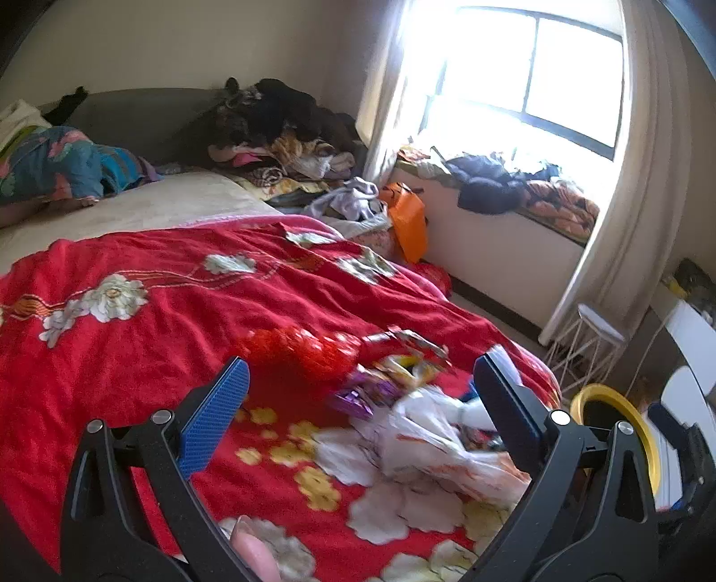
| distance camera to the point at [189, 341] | 29 cm. |
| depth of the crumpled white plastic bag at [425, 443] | 20 cm. |
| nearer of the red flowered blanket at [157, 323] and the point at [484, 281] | The red flowered blanket at [157, 323]. |
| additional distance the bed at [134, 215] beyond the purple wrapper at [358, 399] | 46 cm. |
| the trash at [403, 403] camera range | 23 cm. |
